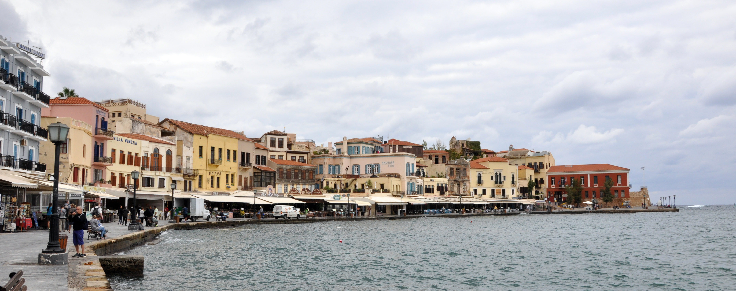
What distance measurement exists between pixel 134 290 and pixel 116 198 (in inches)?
1019

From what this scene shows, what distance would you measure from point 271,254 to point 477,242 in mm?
13532

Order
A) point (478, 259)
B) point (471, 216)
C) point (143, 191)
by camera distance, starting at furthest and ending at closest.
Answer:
point (471, 216), point (143, 191), point (478, 259)

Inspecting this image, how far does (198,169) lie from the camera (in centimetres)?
5788

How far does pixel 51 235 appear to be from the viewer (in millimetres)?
12883

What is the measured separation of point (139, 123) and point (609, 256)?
141 feet

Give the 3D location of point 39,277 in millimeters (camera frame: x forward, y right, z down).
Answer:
(10852, -6176, 2482)

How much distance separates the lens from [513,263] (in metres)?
24.1

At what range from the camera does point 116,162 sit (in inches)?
1880

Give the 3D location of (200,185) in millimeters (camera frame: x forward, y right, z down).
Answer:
(58281, -16902, 4080)

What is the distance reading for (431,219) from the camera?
2616 inches

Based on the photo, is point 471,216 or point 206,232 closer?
point 206,232

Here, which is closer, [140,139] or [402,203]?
[140,139]

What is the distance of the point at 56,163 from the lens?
12.6m

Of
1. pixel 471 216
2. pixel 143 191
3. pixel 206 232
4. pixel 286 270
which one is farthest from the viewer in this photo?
pixel 471 216

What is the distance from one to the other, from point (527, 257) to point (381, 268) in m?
7.91

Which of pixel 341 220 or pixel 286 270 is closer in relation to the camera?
pixel 286 270

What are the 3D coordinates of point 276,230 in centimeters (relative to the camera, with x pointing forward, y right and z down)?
(4272, -679, 631)

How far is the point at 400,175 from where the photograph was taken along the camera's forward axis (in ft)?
252

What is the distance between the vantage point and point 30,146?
34969 millimetres

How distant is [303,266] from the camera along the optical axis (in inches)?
889

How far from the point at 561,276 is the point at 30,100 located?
3082 cm

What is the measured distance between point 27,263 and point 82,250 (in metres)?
1.94
